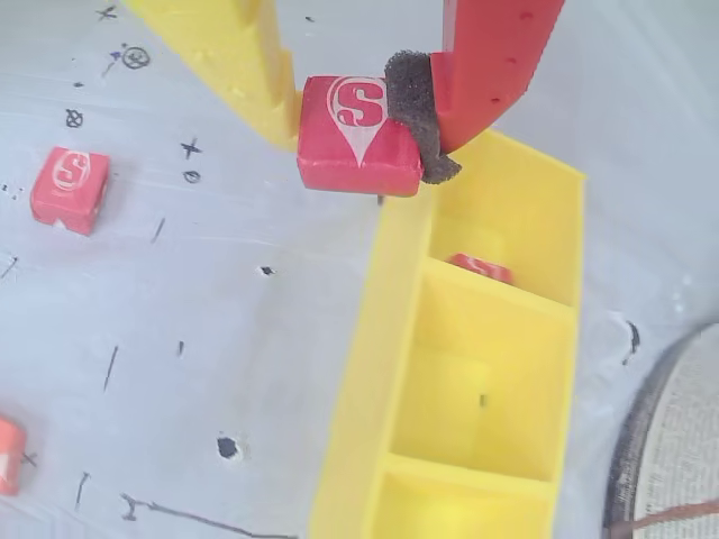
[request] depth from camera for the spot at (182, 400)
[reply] around 14.7 centimetres
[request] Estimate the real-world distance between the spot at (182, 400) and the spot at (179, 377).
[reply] around 1.2 centimetres
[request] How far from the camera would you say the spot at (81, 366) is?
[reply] around 14.0 centimetres
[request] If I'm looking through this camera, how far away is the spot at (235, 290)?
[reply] around 16.3 centimetres
